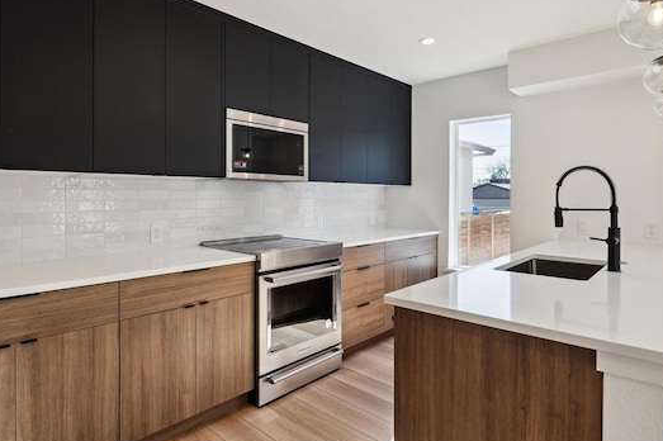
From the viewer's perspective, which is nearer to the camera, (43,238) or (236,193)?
(43,238)

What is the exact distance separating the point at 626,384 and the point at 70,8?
2.54m

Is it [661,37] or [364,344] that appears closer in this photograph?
[661,37]

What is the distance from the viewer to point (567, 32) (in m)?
2.79

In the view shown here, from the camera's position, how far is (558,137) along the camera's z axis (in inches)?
130

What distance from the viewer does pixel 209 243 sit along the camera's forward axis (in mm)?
2730

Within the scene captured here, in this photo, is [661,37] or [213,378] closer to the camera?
[661,37]

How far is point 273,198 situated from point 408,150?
5.67 feet

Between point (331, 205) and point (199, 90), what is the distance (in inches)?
70.1

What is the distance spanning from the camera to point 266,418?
2271mm

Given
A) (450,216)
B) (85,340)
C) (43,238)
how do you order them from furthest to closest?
1. (450,216)
2. (43,238)
3. (85,340)

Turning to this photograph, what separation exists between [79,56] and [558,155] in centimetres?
341

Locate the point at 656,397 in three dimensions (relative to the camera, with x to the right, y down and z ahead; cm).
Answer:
(79, 43, 102)

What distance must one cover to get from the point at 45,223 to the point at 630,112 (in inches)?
153

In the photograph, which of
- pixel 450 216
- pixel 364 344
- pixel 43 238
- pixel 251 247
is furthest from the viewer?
pixel 450 216

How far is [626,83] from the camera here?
296 cm

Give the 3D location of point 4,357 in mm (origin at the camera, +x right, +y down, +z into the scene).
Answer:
(-1237, 518, 1483)

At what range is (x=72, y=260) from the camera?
213 cm

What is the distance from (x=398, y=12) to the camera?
8.05 ft

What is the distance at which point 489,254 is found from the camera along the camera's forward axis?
3943 millimetres

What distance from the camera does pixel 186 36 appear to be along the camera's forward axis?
225cm

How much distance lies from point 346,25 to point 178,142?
138 cm

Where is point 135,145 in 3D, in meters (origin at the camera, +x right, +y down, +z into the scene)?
(-1.05, -0.40, 2.08)
